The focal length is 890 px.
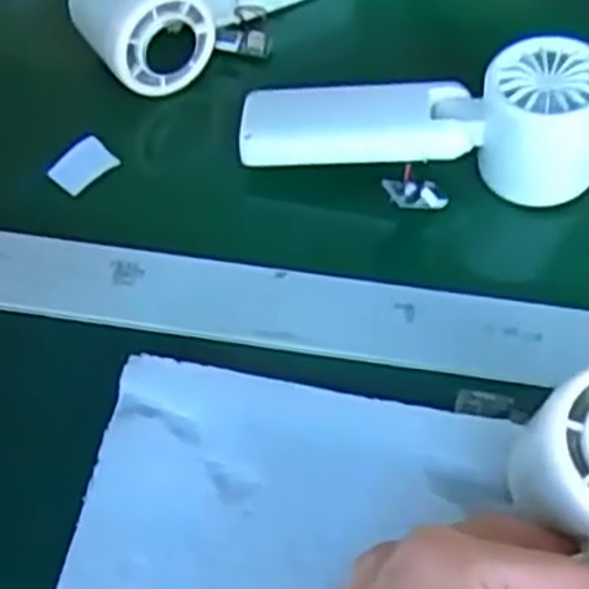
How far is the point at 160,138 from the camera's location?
49.3cm

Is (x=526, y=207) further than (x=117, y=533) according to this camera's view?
Yes

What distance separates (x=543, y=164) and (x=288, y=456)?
181 mm

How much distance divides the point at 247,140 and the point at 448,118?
93mm

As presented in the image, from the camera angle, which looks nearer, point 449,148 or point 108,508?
point 108,508

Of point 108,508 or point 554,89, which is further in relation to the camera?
point 554,89

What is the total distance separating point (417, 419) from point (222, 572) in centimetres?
9.6

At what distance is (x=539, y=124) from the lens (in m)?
0.39

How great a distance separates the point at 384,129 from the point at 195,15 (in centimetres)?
11.2

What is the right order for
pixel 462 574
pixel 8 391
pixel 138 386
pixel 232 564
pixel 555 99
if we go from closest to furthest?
pixel 462 574 → pixel 232 564 → pixel 138 386 → pixel 555 99 → pixel 8 391

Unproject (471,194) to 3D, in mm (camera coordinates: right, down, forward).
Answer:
(85, -48, 433)

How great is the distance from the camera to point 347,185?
439 millimetres

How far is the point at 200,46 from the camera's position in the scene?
0.46 metres

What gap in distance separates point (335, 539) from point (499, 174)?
19.6cm

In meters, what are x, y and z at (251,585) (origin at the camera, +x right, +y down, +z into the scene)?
(-0.015, 0.101, 0.303)

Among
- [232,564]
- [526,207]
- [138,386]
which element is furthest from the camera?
[526,207]

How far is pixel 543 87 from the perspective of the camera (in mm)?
391

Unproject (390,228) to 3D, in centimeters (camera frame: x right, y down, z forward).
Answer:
(4.7, -3.2, 44.4)

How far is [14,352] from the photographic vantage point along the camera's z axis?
50.6 centimetres

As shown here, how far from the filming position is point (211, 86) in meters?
0.50

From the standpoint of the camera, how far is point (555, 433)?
276mm

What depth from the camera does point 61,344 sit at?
1.738 ft

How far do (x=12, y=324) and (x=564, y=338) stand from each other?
303 mm
